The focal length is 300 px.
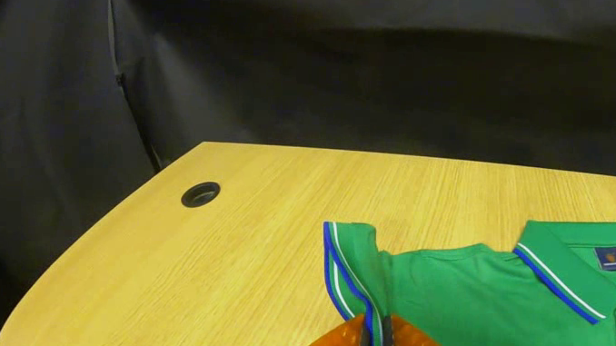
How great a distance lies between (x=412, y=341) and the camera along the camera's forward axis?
0.321 ft

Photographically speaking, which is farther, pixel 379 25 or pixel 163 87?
pixel 163 87

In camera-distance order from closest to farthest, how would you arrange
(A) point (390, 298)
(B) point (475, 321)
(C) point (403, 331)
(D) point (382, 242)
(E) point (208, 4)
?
(C) point (403, 331) → (B) point (475, 321) → (A) point (390, 298) → (D) point (382, 242) → (E) point (208, 4)

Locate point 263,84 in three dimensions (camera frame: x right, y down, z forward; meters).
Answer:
(-0.070, -0.147, 0.411)

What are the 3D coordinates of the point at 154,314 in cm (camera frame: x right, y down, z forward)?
(-15.2, 13.7, 21.2)

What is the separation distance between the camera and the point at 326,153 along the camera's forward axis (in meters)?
0.403

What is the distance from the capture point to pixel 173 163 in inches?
19.91

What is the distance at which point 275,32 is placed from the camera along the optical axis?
0.348 meters

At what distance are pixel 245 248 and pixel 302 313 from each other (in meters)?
0.101

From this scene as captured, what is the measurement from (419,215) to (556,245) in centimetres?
12.7

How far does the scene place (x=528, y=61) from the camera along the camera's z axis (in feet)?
0.732

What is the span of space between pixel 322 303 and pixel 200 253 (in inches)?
5.81

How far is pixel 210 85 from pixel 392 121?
308 mm

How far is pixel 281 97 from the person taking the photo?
0.413 metres

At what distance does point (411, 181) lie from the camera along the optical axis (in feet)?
0.977

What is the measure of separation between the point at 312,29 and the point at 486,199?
301 mm

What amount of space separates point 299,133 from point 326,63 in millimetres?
130

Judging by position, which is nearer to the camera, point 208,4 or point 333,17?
point 333,17

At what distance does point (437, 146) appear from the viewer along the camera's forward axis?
1.127ft

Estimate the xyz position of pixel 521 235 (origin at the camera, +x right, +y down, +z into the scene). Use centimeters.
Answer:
(17.4, 5.8, 18.8)

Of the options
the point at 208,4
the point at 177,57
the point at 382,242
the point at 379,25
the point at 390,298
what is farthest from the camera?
the point at 177,57

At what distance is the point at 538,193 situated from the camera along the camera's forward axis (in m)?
0.224

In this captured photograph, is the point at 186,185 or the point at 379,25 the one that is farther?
the point at 186,185
